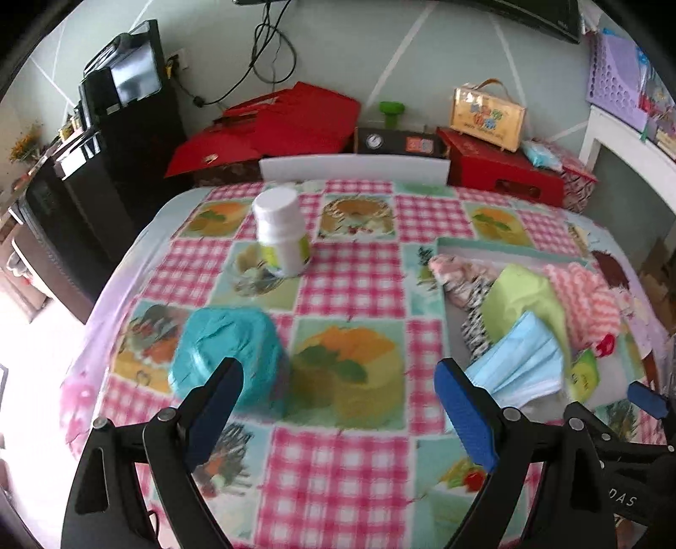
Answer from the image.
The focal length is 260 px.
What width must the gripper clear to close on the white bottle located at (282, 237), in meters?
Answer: About 0.056 meters.
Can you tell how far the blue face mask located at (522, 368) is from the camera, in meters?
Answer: Estimated at 0.170 meters.
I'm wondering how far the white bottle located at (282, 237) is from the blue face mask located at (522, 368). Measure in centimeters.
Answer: Roughly 26.8 centimeters in a straight line.
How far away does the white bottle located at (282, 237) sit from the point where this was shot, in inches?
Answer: That's 10.7 inches.
